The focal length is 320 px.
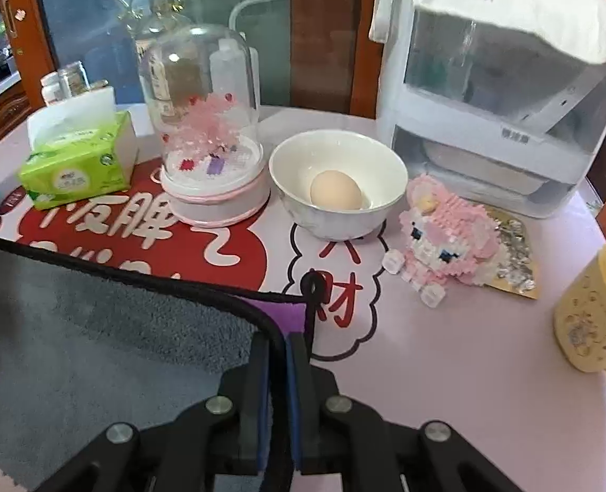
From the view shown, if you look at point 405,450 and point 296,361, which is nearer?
point 405,450

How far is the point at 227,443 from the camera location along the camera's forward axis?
2.64 inches

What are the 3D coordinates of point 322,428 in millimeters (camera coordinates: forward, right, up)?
(74, 6, -47)

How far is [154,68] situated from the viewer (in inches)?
7.96

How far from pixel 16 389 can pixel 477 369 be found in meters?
0.362

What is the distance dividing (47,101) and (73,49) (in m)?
0.125

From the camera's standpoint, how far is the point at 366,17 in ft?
1.158

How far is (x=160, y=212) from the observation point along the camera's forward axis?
0.999 ft

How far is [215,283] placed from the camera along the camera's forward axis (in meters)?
0.252

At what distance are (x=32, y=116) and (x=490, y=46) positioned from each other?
1.630ft

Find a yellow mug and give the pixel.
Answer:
[605, 311]

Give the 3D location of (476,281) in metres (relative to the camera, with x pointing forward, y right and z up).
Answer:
(0.242, 0.147, -0.029)

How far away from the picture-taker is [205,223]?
0.286 m

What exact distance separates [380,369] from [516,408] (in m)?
0.123

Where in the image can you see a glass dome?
(211, 126)

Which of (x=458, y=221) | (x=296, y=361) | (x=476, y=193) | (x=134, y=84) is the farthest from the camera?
(x=134, y=84)

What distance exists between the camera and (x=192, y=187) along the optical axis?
0.868 feet

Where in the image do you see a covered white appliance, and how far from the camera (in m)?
[501,105], 0.243 m

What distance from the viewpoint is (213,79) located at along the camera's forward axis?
210 mm

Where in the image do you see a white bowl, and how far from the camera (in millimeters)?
[337, 223], 238 millimeters
